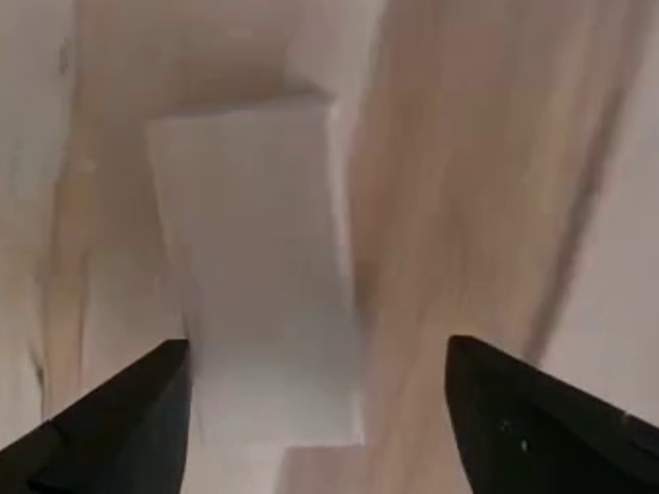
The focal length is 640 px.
1. Grasp planning: width of the plain wood block located at column 242, row 165? Measure in cm. Tell me briefly.
2.9 cm or so.
